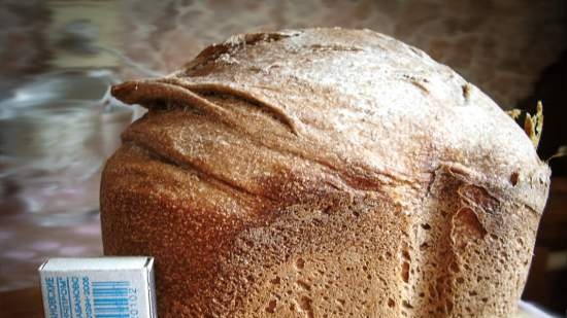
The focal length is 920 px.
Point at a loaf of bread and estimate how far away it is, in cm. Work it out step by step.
Pixel: (324, 183)
Edge pixels: (107, 165), (543, 202)
Span in pixels = sqrt((543 - 107)**2 + (202 - 165)**2) = 438 px
Physical span ~ 17.5 cm
Depth = focal length * physical span / span in pixels = 920 * 17.5 / 438 = 36.8 cm
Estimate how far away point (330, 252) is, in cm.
36.1
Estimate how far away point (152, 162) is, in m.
0.366
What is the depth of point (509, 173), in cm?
38.3
